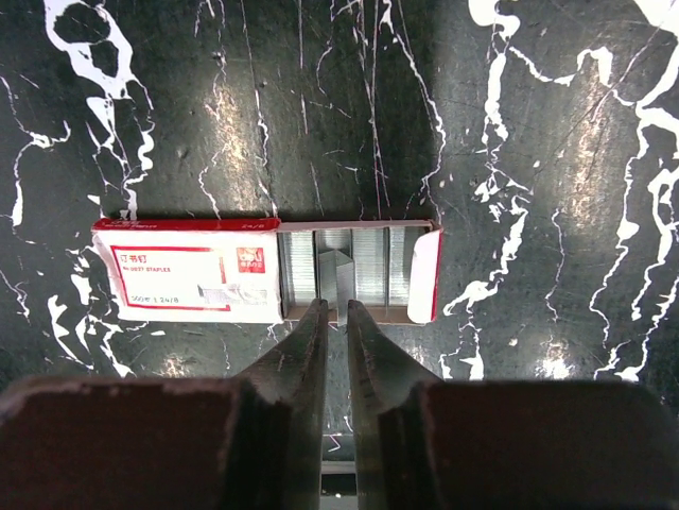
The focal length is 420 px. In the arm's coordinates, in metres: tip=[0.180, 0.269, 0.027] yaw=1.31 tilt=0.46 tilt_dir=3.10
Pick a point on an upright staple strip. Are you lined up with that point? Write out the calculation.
Upright staple strip: pixel (337, 278)
Where the gripper would land: (343, 294)
Offset right in the picture ≈ -0.002 m
Offset up in the picture ≈ 0.007 m
Picture right, in the arm's axes = (cos(yaw), sin(yaw)) = (cos(1.31), sin(1.31)) = (0.258, 0.966)
Picture up, in the arm's axes = (-sin(yaw), cos(yaw)) = (-0.966, 0.258)
Move = offset right × picture right + offset up × picture up = -0.002 × (0.258, 0.966) + 0.007 × (-0.966, 0.258) = (-0.007, 0.000) m
Goal = tip + move = (0.180, 0.269) + (-0.007, 0.000) = (0.173, 0.269) m
Length of the move = √((-0.007)² + 0.000²) = 0.007 m
Lined up (within 0.02 m)? 0.007 < 0.02, so yes
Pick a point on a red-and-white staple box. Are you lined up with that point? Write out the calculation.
Red-and-white staple box: pixel (266, 271)
Where the gripper would land: (343, 294)
Offset right in the picture ≈ -0.028 m
Offset up in the picture ≈ 0.012 m
Picture right, in the arm's axes = (cos(yaw), sin(yaw)) = (cos(1.31), sin(1.31)) = (0.258, 0.966)
Picture up, in the arm's axes = (-sin(yaw), cos(yaw)) = (-0.966, 0.258)
Move = offset right × picture right + offset up × picture up = -0.028 × (0.258, 0.966) + 0.012 × (-0.966, 0.258) = (-0.019, -0.024) m
Goal = tip + move = (0.180, 0.269) + (-0.019, -0.024) = (0.161, 0.245) m
Length of the move = √((-0.019)² + (-0.024)²) = 0.031 m
Lined up (within 0.02 m)? 0.031 ≥ 0.02, so no
